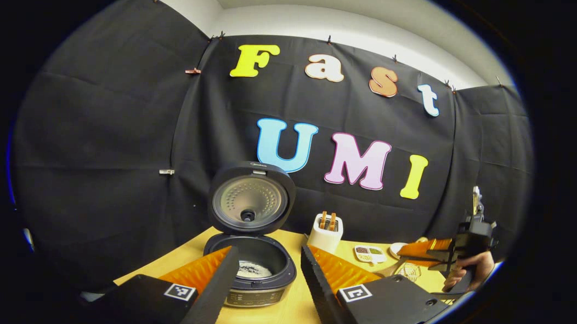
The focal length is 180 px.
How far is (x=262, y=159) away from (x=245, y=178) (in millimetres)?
540

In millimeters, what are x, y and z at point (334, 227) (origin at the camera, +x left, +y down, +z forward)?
(-202, 312, 681)

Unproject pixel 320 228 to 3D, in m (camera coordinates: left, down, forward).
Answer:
(-0.133, 0.299, 0.647)

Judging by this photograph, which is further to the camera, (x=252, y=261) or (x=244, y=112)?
(x=244, y=112)

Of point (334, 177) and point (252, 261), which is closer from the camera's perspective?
point (252, 261)

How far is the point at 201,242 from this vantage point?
0.556 m

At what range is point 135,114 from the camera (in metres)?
0.587

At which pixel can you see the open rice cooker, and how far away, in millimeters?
(252,266), 431 millimeters

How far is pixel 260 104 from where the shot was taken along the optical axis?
0.955 metres

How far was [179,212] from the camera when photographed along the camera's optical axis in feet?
2.966

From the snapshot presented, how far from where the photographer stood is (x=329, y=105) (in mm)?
941

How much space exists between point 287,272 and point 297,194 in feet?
2.007

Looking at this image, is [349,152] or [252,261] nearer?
[252,261]

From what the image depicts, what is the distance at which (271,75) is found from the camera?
95.6 cm

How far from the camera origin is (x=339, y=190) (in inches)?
36.30

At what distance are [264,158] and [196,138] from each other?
44.5 cm

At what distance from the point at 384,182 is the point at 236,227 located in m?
0.834

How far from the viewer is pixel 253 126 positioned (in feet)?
3.137
